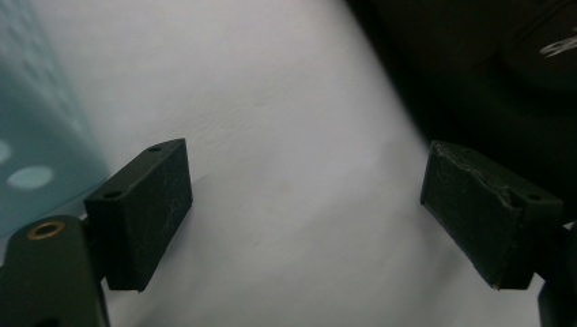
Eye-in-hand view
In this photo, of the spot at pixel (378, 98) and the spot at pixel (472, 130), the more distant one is the spot at pixel (378, 98).
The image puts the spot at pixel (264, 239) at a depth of 10.0 centimeters.
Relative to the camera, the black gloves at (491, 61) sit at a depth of 10.9 centimeters.
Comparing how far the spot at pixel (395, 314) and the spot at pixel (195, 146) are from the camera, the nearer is the spot at pixel (395, 314).
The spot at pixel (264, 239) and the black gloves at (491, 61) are 10.5 centimeters apart.
